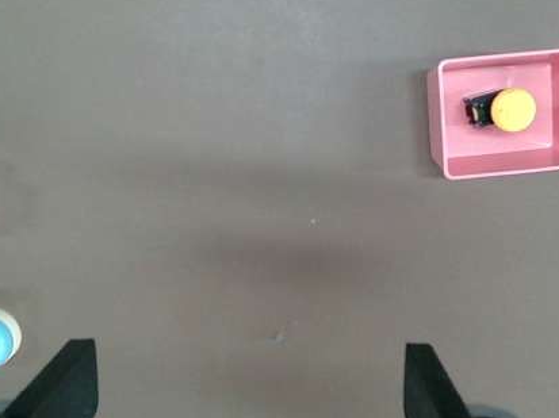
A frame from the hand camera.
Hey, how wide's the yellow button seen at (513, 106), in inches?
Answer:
approx. 1.5 inches
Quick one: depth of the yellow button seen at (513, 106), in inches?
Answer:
approx. 18.0 inches
